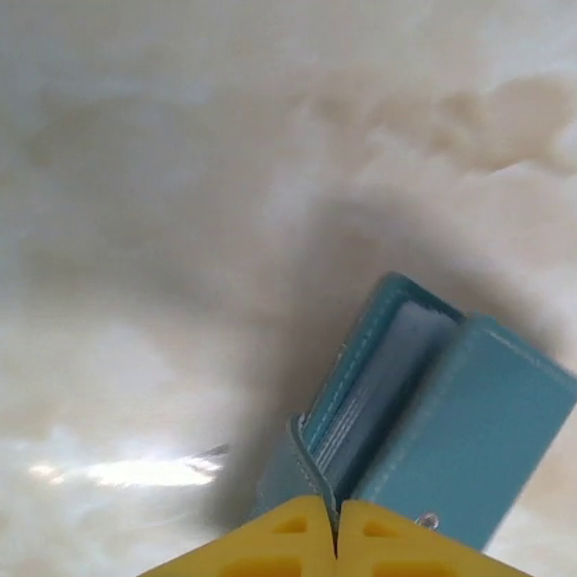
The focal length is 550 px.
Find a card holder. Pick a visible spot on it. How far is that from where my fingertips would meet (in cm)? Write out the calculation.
Where the fingertips would meet: pixel (336, 529), depth ≈ 9.4 cm
Card holder: pixel (438, 409), depth ≈ 14.3 cm
Forward = object depth - fingertip depth = 14.3 - 9.4 = 4.9 cm
Right of the fingertips ≈ 2.7 cm
Down from the fingertips ≈ -1.4 cm
Distance = √(forward² + right² + down²) = √(4.9² + 2.7² + (-1.4)²) = 5.8 cm
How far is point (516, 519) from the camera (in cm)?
18.5
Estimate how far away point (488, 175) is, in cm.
15.8
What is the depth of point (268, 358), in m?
0.158
